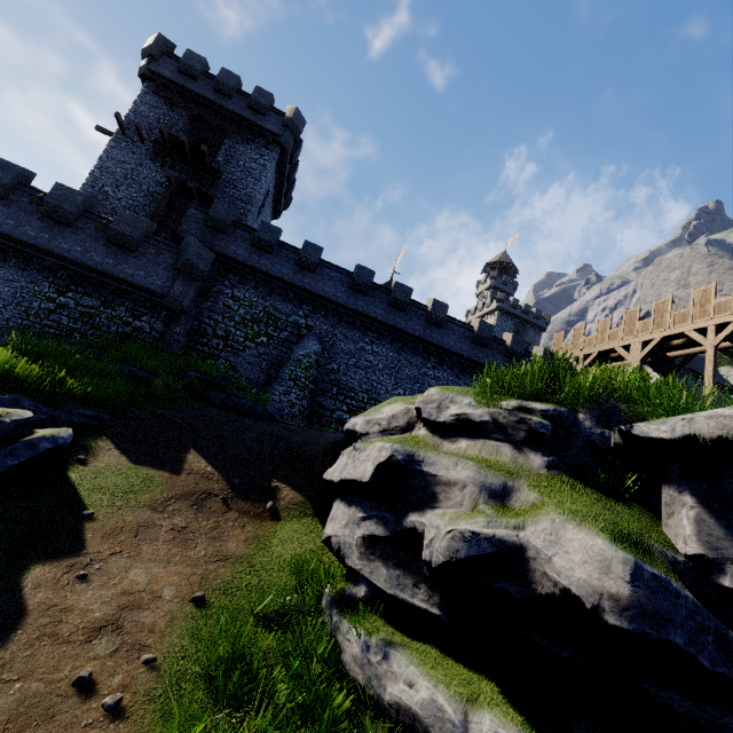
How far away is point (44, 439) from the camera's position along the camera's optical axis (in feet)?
26.1

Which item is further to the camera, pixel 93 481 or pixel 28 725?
pixel 93 481

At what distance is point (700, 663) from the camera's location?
4164 mm

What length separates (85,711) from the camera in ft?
15.4

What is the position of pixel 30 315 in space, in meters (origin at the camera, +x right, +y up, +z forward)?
(-16.25, 2.46, 17.72)

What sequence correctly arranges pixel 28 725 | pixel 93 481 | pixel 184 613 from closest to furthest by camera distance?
pixel 28 725, pixel 184 613, pixel 93 481

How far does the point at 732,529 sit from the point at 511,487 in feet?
8.88

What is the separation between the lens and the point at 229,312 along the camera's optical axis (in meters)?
23.2

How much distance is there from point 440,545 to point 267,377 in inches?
750

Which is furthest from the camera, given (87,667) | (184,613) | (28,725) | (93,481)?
(93,481)

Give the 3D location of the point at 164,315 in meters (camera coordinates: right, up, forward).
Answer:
(-10.98, 2.77, 19.91)

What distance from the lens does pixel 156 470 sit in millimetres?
10477

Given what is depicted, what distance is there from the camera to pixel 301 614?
7.52m

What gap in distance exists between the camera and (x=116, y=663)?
537cm

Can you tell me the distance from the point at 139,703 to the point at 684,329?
1051 inches

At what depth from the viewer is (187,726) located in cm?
481

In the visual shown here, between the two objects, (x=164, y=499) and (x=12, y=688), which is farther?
(x=164, y=499)

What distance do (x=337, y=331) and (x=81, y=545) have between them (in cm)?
1926

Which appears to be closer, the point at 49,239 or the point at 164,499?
the point at 164,499

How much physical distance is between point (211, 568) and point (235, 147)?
28.7m

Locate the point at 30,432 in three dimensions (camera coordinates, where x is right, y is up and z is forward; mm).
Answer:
(-7517, -1473, 8195)

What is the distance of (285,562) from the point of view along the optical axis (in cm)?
896

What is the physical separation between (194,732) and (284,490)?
6.81 m
